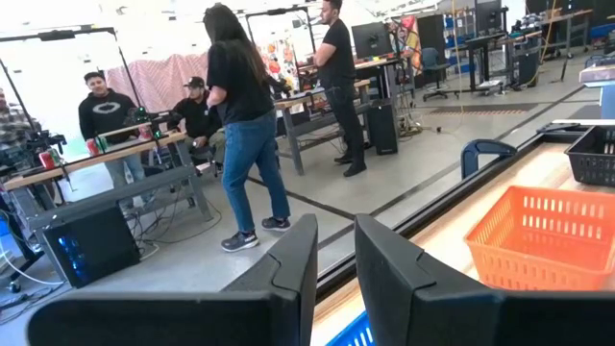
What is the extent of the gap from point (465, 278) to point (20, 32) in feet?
13.575

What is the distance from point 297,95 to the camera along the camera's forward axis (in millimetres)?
3308

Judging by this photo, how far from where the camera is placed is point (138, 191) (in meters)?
2.426

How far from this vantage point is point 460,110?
444.2 centimetres

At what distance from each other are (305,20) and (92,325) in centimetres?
468.8

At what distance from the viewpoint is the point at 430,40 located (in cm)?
441.2

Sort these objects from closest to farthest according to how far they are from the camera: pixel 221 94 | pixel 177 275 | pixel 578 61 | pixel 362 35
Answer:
1. pixel 221 94
2. pixel 177 275
3. pixel 362 35
4. pixel 578 61

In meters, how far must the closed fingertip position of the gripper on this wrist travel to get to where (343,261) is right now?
0.309

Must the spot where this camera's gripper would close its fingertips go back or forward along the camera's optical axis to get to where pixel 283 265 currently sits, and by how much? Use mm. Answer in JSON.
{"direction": "back", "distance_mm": 41}

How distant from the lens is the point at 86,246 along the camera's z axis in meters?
2.204

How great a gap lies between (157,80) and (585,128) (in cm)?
386.4

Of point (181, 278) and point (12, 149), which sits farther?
point (12, 149)

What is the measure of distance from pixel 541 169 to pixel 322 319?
49.1cm

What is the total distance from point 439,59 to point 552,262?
4953 millimetres

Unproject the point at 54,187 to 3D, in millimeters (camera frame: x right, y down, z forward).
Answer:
(-2063, 100, 2484)

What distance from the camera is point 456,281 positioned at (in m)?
0.061

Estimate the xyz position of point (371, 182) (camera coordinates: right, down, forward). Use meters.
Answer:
(0.564, 0.060, 2.863)

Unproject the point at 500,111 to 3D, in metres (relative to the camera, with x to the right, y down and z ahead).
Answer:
(2.451, -0.819, 3.978)

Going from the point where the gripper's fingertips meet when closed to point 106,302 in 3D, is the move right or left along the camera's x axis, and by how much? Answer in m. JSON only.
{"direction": "left", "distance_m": 0.033}

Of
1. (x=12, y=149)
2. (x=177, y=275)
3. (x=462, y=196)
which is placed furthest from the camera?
(x=12, y=149)

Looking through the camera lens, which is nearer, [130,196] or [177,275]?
[177,275]

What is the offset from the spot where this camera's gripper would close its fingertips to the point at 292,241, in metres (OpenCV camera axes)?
(-0.015, -0.002, -0.028)

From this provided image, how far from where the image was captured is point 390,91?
3.918 m

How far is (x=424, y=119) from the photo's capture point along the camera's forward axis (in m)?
4.436

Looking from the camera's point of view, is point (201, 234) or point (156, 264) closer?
point (156, 264)

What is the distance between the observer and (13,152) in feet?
7.781

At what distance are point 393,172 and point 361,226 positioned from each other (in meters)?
2.949
